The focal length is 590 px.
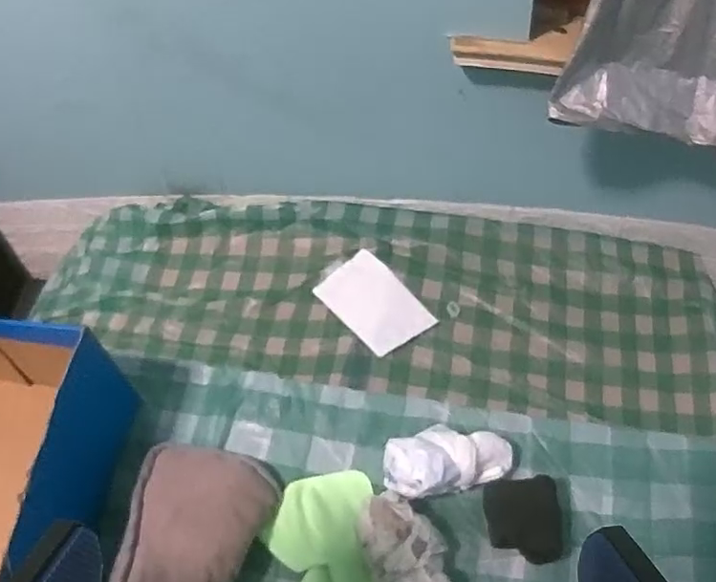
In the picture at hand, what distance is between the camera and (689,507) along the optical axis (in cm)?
38.6

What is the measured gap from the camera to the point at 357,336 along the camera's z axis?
88.6 centimetres

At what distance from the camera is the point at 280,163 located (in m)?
0.97

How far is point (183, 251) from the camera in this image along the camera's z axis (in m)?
1.04

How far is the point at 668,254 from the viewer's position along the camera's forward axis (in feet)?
3.04

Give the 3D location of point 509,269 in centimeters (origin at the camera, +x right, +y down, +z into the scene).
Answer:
(24.6, -3.7, 94.3)

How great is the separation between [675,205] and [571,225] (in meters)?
0.19

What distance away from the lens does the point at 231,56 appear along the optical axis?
80.8cm

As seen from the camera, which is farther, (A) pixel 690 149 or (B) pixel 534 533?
(A) pixel 690 149

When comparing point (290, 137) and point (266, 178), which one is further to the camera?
point (266, 178)

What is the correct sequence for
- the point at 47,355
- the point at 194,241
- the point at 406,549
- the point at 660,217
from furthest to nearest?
the point at 194,241, the point at 660,217, the point at 47,355, the point at 406,549

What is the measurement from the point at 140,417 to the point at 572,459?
14.12 inches

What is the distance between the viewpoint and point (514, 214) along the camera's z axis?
0.98 meters

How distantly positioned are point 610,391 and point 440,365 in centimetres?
26.2

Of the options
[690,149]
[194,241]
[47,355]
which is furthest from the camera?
[194,241]

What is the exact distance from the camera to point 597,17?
595 mm

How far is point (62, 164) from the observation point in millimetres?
1015

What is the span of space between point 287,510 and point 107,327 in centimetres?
67.1

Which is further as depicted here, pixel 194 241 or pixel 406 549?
pixel 194 241

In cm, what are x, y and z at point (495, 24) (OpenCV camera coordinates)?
(18.2, -35.8, 71.4)

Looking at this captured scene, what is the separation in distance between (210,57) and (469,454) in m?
0.69

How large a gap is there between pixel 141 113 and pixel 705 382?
3.266ft

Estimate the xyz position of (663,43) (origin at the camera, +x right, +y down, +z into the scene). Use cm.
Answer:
(39.0, -32.8, 63.8)
